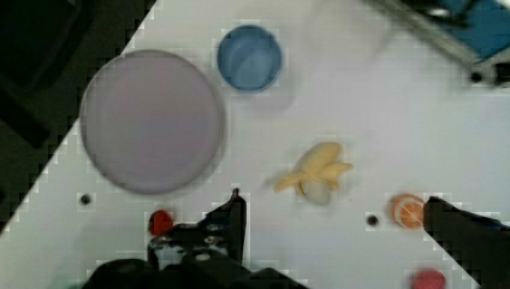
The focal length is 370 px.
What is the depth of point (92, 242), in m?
0.61
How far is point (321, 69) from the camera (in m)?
0.64
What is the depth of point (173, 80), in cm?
60.6
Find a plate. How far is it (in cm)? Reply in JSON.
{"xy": [149, 121], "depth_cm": 60.3}
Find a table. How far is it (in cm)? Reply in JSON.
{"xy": [361, 121], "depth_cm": 64.7}
